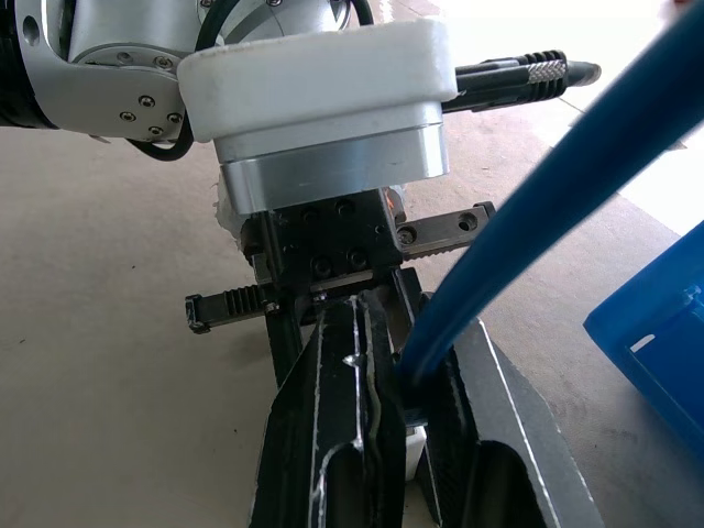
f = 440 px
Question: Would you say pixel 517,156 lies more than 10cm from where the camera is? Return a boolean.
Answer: true

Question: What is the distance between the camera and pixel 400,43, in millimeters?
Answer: 80mm

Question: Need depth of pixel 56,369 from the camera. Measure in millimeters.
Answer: 171mm

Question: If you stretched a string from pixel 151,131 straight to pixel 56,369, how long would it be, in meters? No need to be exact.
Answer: 0.10m

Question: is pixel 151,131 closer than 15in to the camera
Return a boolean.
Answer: true

